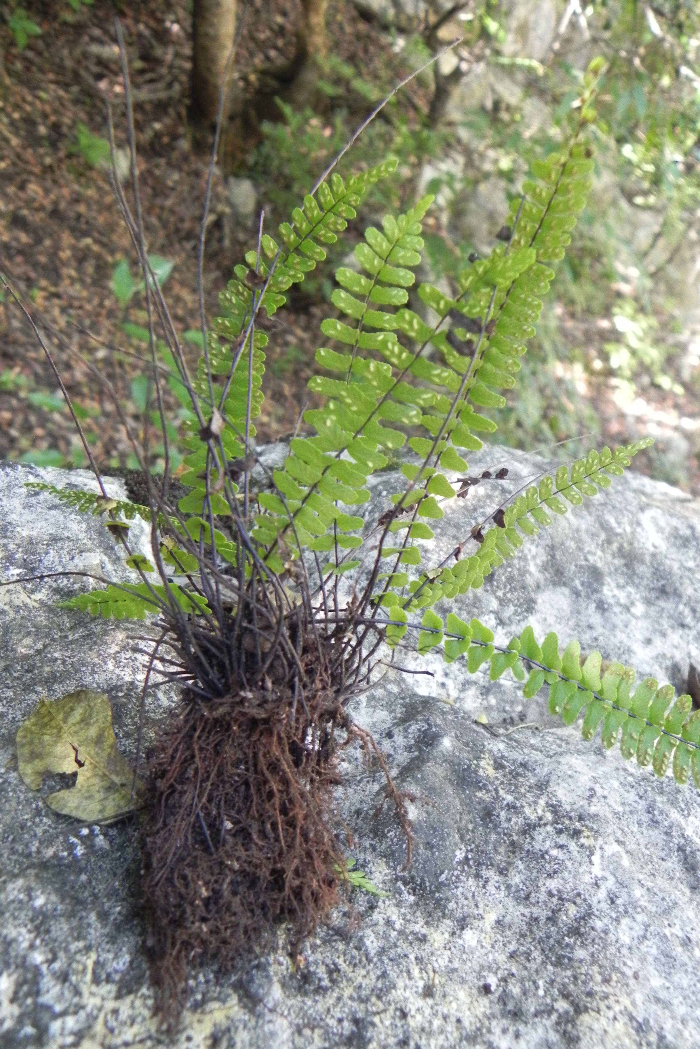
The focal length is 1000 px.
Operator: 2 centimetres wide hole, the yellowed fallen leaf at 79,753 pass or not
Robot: no
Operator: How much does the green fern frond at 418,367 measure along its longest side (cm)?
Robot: Roughly 16 centimetres.
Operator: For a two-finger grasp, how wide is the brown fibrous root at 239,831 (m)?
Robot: Close to 0.06 metres.
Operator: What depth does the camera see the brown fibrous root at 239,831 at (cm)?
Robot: 31 centimetres or so.
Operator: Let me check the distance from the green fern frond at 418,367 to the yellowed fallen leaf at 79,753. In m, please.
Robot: Close to 0.17 metres.
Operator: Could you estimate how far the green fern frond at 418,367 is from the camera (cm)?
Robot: Somewhere near 30 centimetres.
